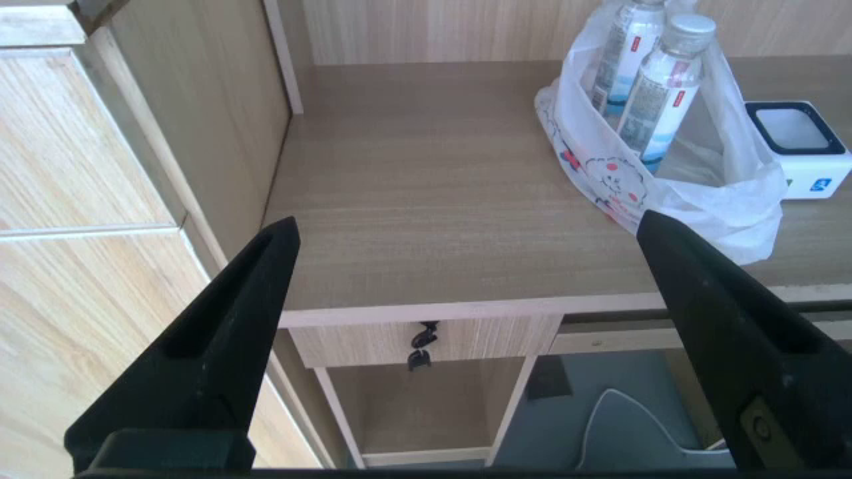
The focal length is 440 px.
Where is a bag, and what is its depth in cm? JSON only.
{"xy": [706, 193], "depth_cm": 37.0}
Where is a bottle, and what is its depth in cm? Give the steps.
Location: (663, 92)
Opposite edges: (638, 74), (691, 101)
Apparent size = sqrt((691 - 638)^2 + (101 - 74)^2) = 59 px
Actual size ≈ 5.2 cm
Depth = focal length * actual size / apparent size = 440 * 5.2 / 59 = 38.8 cm
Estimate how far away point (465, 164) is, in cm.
52.1
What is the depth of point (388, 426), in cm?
85.8
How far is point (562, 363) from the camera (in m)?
1.098
